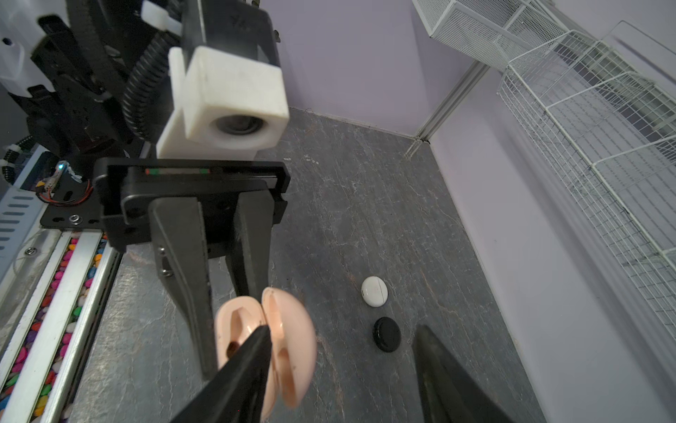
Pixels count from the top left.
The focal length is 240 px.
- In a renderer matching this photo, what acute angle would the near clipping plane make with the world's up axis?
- Approx. 51 deg.
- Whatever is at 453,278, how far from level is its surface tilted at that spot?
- Approx. 0 deg.
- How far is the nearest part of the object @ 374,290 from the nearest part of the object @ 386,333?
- Approx. 2 centimetres.
